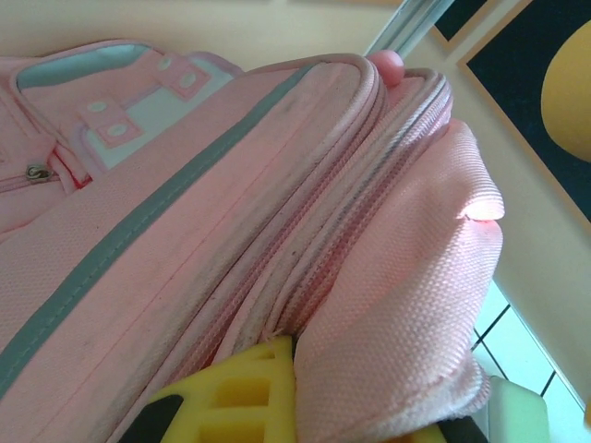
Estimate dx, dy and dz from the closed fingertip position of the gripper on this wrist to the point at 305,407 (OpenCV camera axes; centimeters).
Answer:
(0.0, -0.4, -3.4)

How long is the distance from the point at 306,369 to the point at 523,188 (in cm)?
56.1

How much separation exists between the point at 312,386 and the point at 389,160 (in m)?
0.05

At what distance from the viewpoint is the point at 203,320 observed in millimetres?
86

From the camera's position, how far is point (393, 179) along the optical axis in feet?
0.28

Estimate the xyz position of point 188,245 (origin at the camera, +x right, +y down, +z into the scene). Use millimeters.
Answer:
(-28, 6, 96)

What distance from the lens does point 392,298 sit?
0.208 ft

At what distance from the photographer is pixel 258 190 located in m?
0.09

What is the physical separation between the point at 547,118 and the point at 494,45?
120mm

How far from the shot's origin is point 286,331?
0.08 meters

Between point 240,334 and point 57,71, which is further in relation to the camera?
point 57,71

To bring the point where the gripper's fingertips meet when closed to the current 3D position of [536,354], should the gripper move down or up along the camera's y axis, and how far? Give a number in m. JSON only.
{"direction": "down", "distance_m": 0.141}

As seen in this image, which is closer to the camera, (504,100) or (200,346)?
(200,346)

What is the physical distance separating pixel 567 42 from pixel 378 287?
53.1cm

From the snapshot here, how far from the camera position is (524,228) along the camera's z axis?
0.53m

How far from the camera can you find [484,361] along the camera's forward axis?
434mm

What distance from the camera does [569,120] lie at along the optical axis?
0.46 metres

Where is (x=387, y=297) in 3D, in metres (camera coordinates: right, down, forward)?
(0.016, 0.013, 0.064)

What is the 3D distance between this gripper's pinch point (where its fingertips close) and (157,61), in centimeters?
33.4

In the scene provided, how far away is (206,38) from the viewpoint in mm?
370

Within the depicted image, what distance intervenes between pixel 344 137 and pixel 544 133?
51.3 cm

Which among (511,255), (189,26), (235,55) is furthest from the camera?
(511,255)

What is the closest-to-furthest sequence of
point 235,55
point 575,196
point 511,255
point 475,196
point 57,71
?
1. point 475,196
2. point 57,71
3. point 235,55
4. point 575,196
5. point 511,255

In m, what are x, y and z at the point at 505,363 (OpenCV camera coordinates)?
(0.262, 0.173, 0.448)

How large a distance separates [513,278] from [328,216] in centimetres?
59.1

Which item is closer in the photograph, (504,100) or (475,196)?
(475,196)

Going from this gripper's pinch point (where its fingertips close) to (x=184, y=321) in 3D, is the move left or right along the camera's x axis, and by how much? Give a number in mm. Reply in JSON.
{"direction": "left", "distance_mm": 28}
